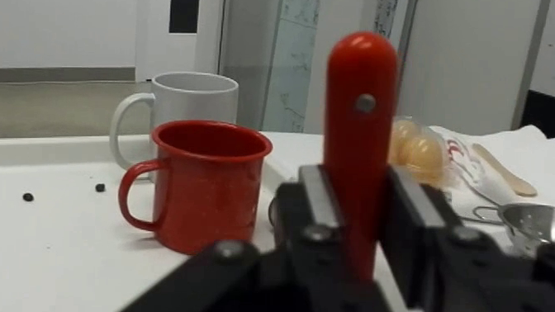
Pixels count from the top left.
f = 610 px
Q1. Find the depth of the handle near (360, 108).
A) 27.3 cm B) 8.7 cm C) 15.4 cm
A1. C)

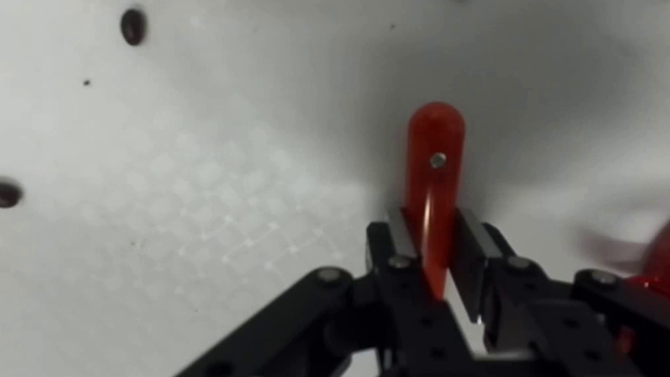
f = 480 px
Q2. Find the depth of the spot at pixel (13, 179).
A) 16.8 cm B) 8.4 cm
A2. A)

